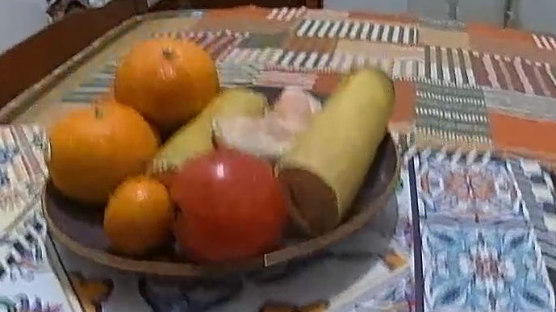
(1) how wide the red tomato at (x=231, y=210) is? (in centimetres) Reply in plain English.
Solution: The real width of the red tomato at (x=231, y=210) is roughly 4.2 cm.
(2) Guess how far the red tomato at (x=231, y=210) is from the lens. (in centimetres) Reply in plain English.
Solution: The camera sees the red tomato at (x=231, y=210) at a depth of 18.8 cm.
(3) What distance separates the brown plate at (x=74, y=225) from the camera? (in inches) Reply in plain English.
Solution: Along the camera's viewing axis, the brown plate at (x=74, y=225) is 9.7 in out.
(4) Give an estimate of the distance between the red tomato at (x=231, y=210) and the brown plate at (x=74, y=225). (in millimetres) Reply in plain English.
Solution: Going straight from the red tomato at (x=231, y=210) to the brown plate at (x=74, y=225) covers 95 mm.
